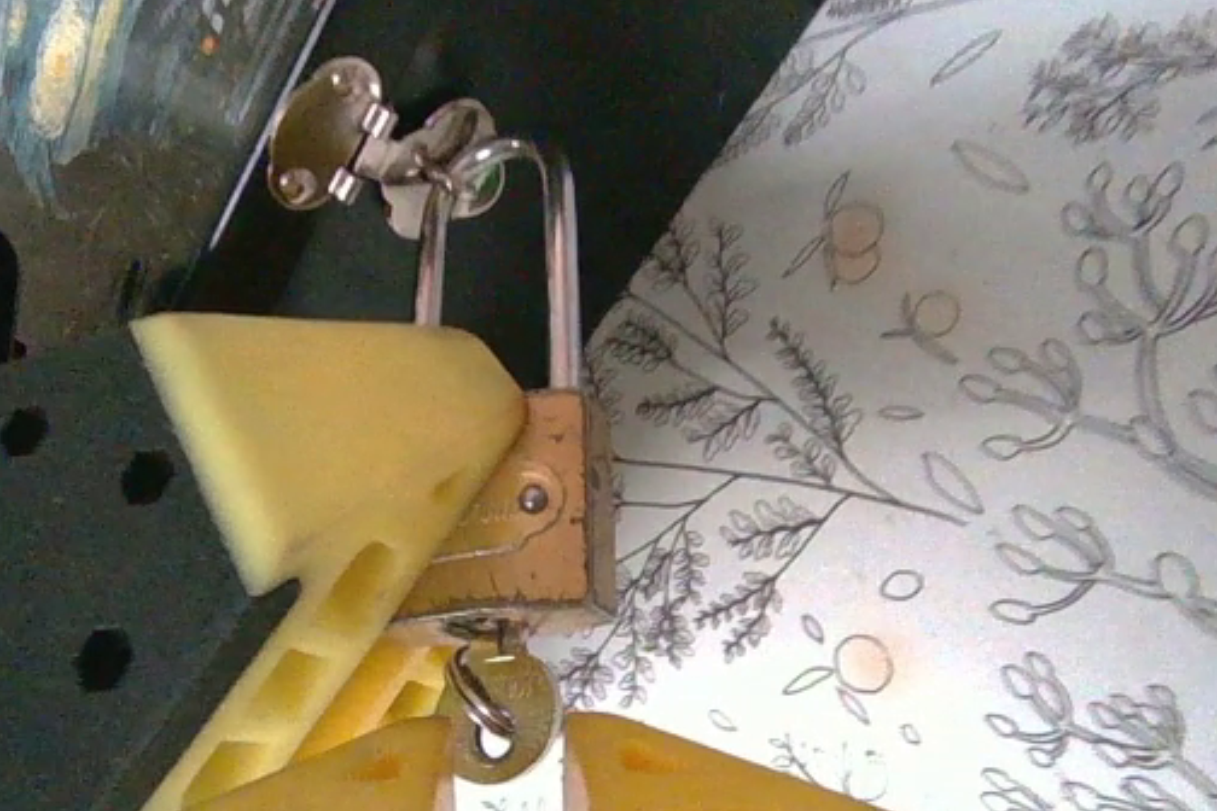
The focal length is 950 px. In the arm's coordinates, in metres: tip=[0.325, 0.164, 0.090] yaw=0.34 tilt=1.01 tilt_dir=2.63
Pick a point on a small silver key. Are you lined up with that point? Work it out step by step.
Small silver key: pixel (503, 718)
Where the gripper would land if lowered vertically: (862, 715)
Error right in the picture ≈ -0.008 m
Error up in the picture ≈ 0.003 m
Picture right, in the arm's axes = (cos(yaw), sin(yaw)) = (cos(0.34), sin(0.34)) = (0.943, 0.333)
Picture up, in the arm's axes = (-sin(yaw), cos(yaw)) = (-0.333, 0.943)
Move = error right × picture right + error up × picture up = -0.008 × (0.943, 0.333) + 0.003 × (-0.333, 0.943) = (-0.009, 0.000) m
Goal = tip + move = (0.325, 0.164) + (-0.009, 0.000) = (0.316, 0.164) m
Length of the move = √((-0.009)² + 0.000²) = 0.009 m
Lined up (within 0.02 m)? 0.009 < 0.02, so yes
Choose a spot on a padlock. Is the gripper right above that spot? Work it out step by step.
Padlock: pixel (539, 515)
Where the gripper would land if lowered vertically: (862, 715)
Error right in the picture ≈ -0.001 m
Error up in the picture ≈ 0.025 m
Picture right, in the arm's axes = (cos(yaw), sin(yaw)) = (cos(0.34), sin(0.34)) = (0.943, 0.333)
Picture up, in the arm's axes = (-sin(yaw), cos(yaw)) = (-0.333, 0.943)
Move = error right × picture right + error up × picture up = -0.001 × (0.943, 0.333) + 0.025 × (-0.333, 0.943) = (-0.009, 0.023) m
Goal = tip + move = (0.325, 0.164) + (-0.009, 0.023) = (0.316, 0.187) m
Length of the move = √((-0.009)² + 0.023²) = 0.025 m
Lined up (within 0.02 m)? 0.025 ≥ 0.02, so no
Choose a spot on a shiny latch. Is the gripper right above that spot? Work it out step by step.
Shiny latch: pixel (351, 143)
Where the gripper would land if lowered vertically: (862, 715)
Error right in the picture ≈ -0.024 m
Error up in the picture ≈ 0.076 m
Picture right, in the arm's axes = (cos(yaw), sin(yaw)) = (cos(0.34), sin(0.34)) = (0.943, 0.333)
Picture up, in the arm's axes = (-sin(yaw), cos(yaw)) = (-0.333, 0.943)
Move = error right × picture right + error up × picture up = -0.024 × (0.943, 0.333) + 0.076 × (-0.333, 0.943) = (-0.048, 0.064) m
Goal = tip + move = (0.325, 0.164) + (-0.048, 0.064) = (0.277, 0.228) m
Length of the move = √((-0.048)² + 0.064²) = 0.080 m
Lined up (within 0.02 m)? 0.080 ≥ 0.02, so no
